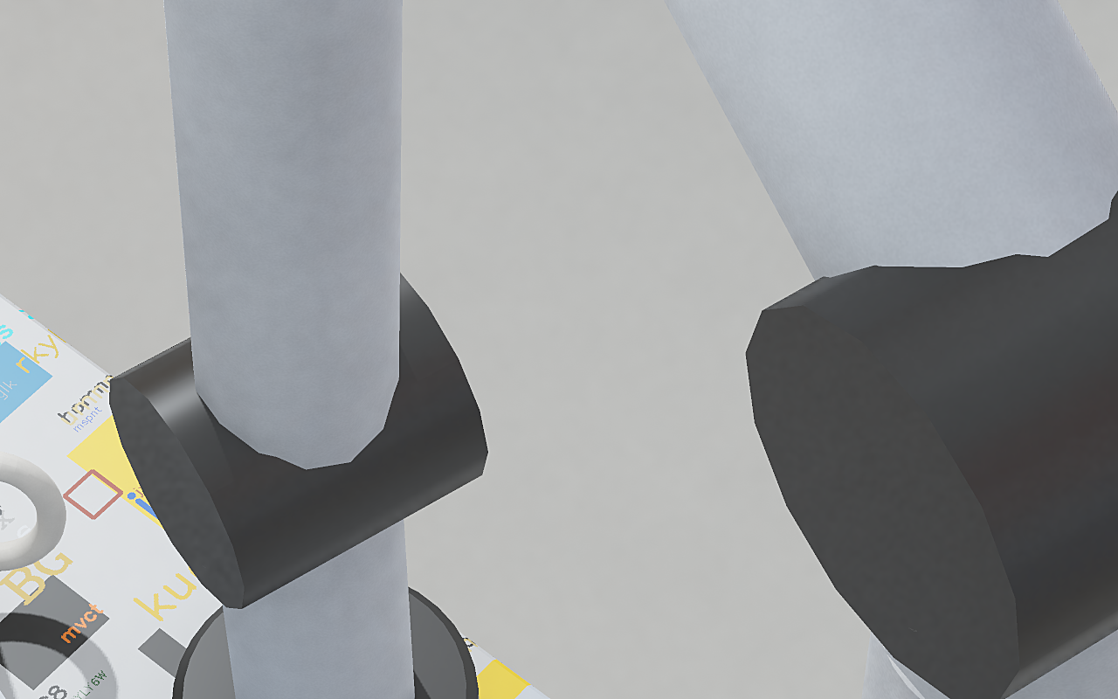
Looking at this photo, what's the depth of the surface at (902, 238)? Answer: 61.9 centimeters
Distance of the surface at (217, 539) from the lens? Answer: 106.4 centimeters
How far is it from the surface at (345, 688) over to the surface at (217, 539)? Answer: 12.1 centimeters
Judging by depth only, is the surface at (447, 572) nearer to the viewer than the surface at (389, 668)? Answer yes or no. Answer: no
